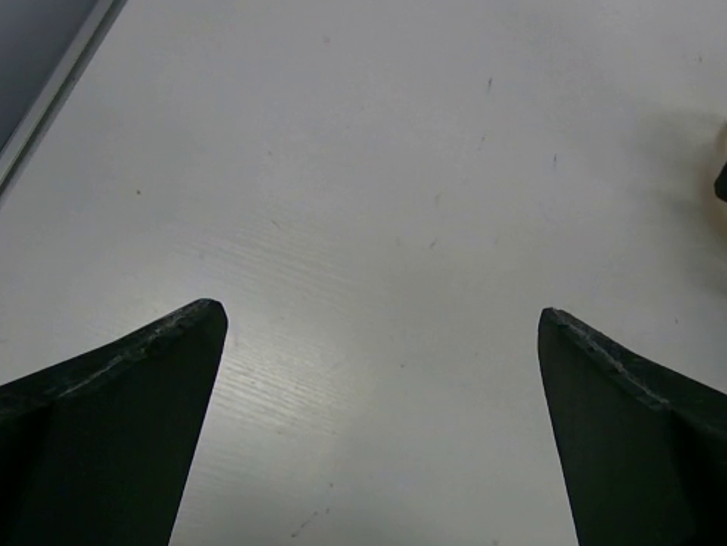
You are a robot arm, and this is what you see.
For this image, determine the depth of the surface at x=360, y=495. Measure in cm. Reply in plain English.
The z-distance from the camera to the surface at x=360, y=495 is 37.5cm.
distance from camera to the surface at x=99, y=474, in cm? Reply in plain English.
The z-distance from the camera to the surface at x=99, y=474 is 9.6cm.
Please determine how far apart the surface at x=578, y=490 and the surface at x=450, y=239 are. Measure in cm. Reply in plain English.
A string stretched from the surface at x=578, y=490 to the surface at x=450, y=239 would measure 32.9cm.
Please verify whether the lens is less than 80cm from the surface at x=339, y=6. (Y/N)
Y
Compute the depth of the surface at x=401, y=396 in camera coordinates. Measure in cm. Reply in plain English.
The range from the camera to the surface at x=401, y=396 is 39.6cm.
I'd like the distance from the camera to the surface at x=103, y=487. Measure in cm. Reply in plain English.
From the viewpoint of this photo, the surface at x=103, y=487 is 9.7cm away.
